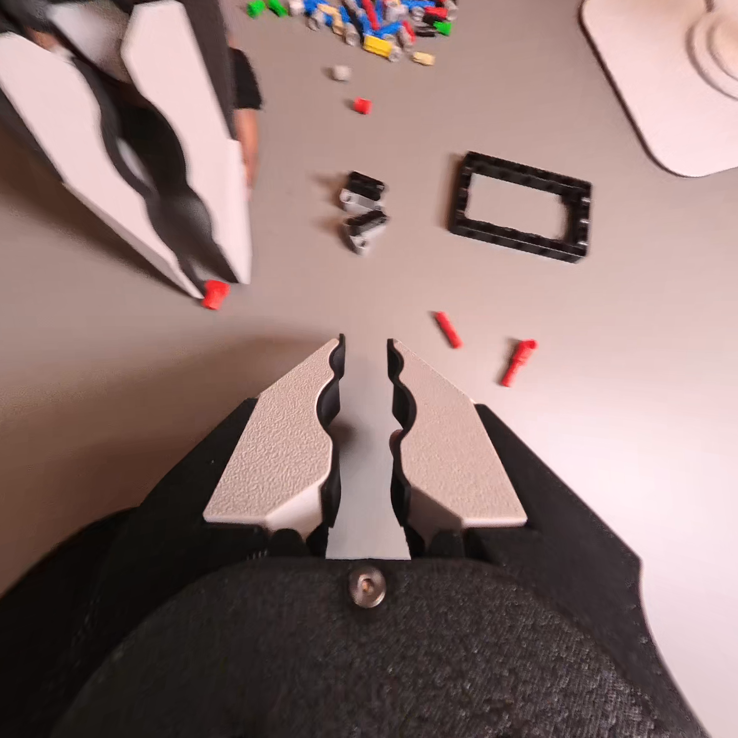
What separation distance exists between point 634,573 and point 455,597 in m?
0.194

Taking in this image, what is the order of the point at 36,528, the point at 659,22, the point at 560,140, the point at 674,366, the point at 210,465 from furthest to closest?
the point at 659,22, the point at 560,140, the point at 674,366, the point at 36,528, the point at 210,465

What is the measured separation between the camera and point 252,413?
0.090 m

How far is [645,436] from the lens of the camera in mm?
185

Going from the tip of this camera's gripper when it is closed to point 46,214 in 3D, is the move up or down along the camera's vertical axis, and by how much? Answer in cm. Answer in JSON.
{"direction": "up", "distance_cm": 7.1}

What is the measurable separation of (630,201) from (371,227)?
0.186 metres

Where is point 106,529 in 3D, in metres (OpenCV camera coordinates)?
(-0.116, 0.071, 0.137)

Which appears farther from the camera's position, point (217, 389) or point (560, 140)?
point (560, 140)

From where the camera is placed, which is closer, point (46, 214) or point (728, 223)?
point (46, 214)

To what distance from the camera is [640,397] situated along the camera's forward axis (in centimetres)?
18.9

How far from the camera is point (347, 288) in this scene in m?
0.183

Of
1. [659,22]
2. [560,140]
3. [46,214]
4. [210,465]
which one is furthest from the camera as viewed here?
[659,22]

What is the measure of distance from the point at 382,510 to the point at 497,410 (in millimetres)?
85

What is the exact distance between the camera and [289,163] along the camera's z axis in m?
0.193

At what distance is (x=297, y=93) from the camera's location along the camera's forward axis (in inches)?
7.96

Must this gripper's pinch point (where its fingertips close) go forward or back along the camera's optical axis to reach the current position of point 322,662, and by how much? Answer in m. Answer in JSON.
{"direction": "back", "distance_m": 0.111}

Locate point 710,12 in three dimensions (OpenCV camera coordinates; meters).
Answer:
(0.275, -0.288, 0.250)

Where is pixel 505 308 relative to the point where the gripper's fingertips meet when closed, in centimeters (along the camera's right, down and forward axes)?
(8.4, -2.3, 3.8)

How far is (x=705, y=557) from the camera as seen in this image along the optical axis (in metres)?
0.175

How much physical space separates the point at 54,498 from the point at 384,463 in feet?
0.525

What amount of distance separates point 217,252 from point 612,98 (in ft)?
0.992

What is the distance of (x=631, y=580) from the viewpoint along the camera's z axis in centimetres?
16.7

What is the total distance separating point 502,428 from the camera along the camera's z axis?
8.5 centimetres

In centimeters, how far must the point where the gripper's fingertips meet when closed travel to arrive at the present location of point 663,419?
18.7

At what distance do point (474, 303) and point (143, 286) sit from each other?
0.622ft

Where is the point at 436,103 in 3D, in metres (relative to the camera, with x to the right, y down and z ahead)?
(0.046, -0.182, 0.212)

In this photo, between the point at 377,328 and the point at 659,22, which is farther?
the point at 659,22
